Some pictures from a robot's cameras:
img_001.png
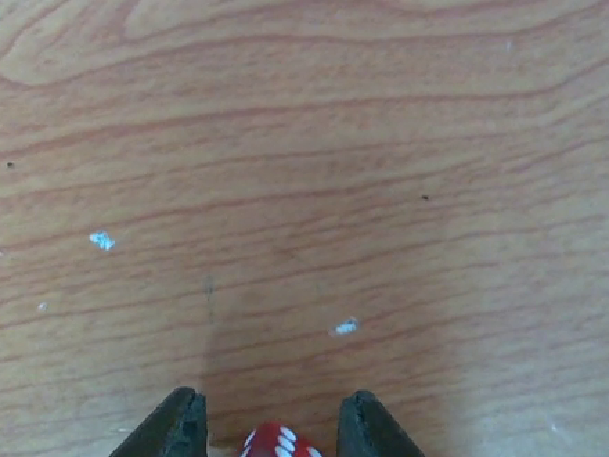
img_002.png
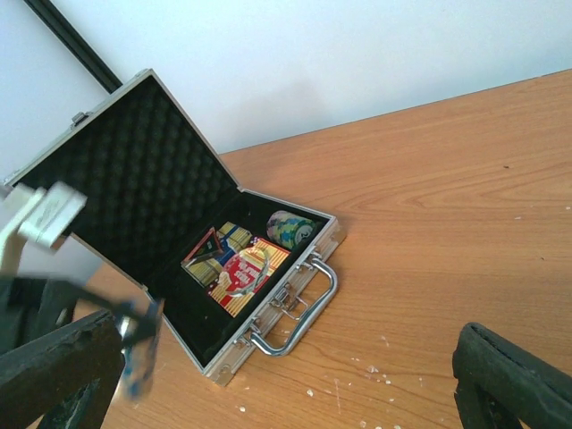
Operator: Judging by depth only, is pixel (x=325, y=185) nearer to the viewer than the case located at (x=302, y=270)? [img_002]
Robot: No
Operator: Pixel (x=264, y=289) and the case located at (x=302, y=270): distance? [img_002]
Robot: About 4.4 cm
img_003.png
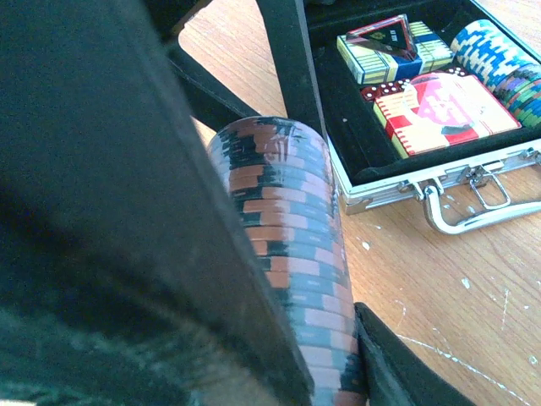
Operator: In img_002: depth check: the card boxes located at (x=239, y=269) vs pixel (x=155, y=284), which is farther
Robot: Pixel (x=155, y=284)
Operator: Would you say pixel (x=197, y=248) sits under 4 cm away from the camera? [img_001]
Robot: No
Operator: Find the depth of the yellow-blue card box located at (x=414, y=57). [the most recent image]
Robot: About 29.9 cm
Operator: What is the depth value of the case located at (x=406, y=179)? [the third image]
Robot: About 22.8 cm
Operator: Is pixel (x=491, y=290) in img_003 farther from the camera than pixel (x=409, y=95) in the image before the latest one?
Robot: No
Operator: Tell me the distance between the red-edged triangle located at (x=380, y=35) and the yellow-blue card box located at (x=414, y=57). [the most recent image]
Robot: About 4.1 cm
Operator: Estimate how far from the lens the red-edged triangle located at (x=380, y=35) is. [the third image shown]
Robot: About 31.3 cm
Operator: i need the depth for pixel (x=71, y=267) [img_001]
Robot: About 9.9 cm
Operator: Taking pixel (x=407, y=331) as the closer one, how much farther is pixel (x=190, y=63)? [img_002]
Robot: About 38.1 cm
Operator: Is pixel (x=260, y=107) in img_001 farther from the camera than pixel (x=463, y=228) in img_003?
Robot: No
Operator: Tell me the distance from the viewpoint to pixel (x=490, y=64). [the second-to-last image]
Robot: About 45.3 cm
